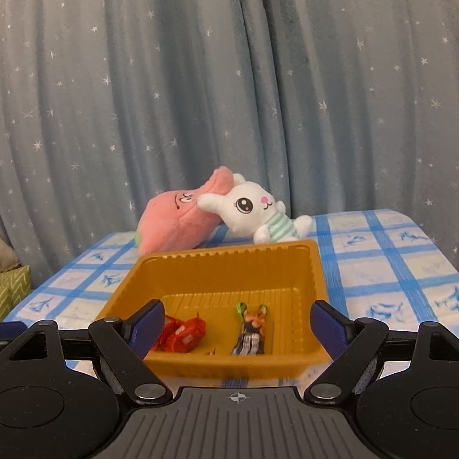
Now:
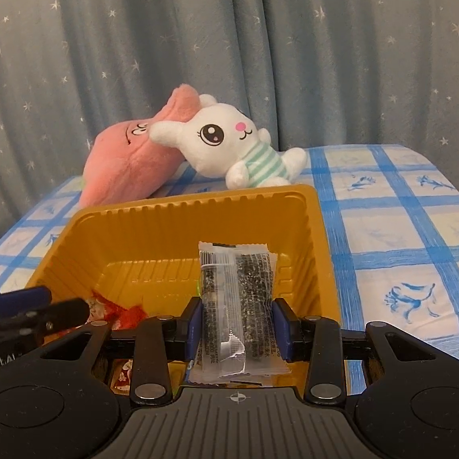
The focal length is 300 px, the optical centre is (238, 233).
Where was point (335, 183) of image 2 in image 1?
[334, 241]
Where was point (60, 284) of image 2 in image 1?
[131, 304]
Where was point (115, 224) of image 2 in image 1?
[173, 265]
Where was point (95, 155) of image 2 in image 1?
[149, 215]
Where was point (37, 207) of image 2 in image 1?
[85, 254]
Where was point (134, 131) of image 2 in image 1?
[182, 199]
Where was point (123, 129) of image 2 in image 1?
[172, 197]
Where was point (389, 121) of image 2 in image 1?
[381, 190]
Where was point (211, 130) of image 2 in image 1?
[244, 202]
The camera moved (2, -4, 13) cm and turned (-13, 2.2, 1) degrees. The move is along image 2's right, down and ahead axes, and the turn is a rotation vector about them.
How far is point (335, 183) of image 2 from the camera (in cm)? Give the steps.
In image 1: (334, 241)
Lens distortion: too large to triangulate
Depth by eye ≈ 41.7 cm
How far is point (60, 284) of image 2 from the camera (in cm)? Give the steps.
In image 1: (131, 304)
Lens distortion: too large to triangulate
Depth by eye ≈ 26.1 cm
